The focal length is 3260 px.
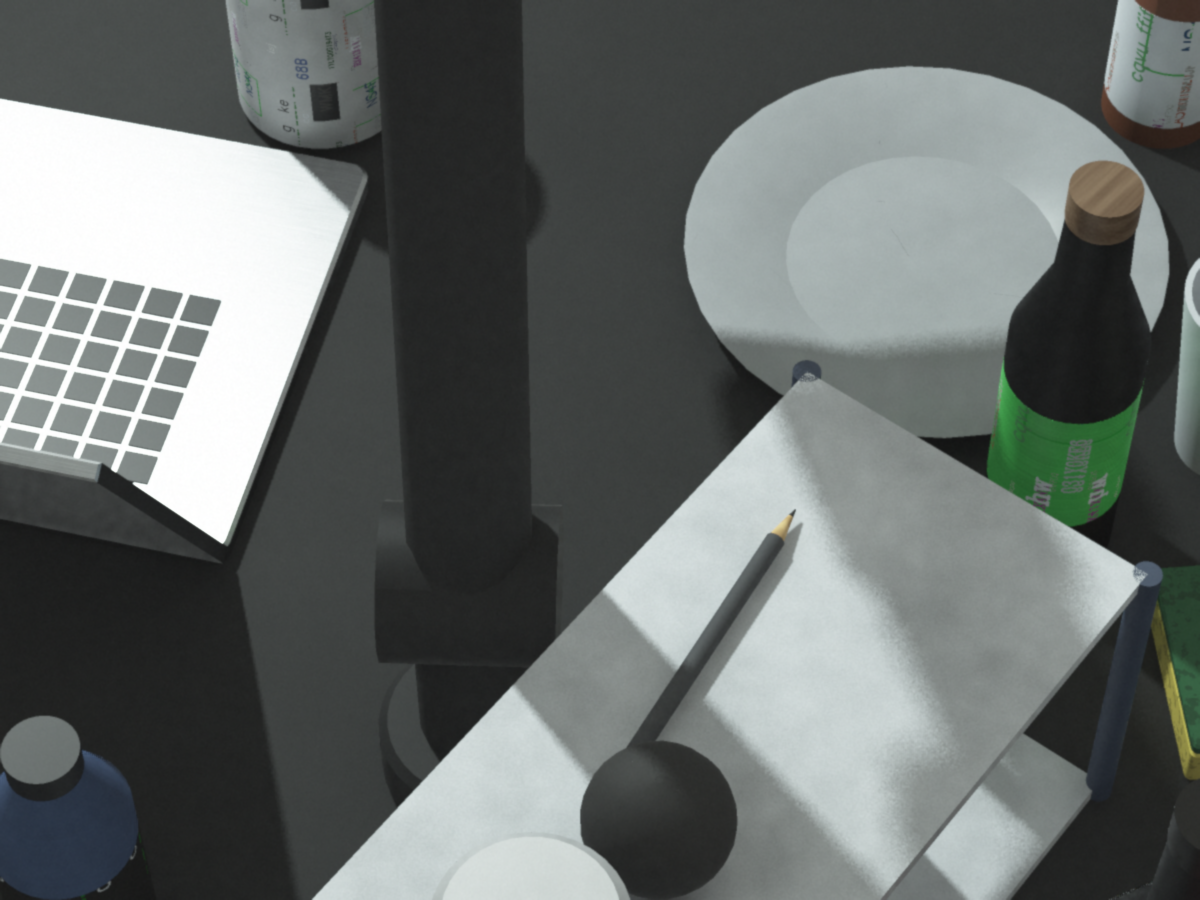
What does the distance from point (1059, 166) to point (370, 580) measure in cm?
40.5

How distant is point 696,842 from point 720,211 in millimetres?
501

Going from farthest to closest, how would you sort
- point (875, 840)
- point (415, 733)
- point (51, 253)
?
point (51, 253) → point (415, 733) → point (875, 840)

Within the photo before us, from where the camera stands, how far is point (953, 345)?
1541 mm

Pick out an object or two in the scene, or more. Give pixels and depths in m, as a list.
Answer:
- pen (712,634): 1.244 m
- plate (895,236): 1.581 m

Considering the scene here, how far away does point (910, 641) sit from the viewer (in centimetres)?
125.1

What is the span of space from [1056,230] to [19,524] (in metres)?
0.515

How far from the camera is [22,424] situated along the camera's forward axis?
4.937 ft

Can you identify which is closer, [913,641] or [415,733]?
[913,641]

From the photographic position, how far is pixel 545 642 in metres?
1.278

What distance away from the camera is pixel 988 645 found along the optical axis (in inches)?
49.22

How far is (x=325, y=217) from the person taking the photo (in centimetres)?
157.9

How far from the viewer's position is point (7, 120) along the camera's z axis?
161.8cm

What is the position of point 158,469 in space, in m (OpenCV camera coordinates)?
(-0.202, 0.009, 1.490)

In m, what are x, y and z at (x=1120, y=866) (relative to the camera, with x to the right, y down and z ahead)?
(0.220, 0.176, 1.379)

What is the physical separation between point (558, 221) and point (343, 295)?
0.113m

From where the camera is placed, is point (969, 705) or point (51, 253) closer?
point (969, 705)

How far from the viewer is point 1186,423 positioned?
1.480 m
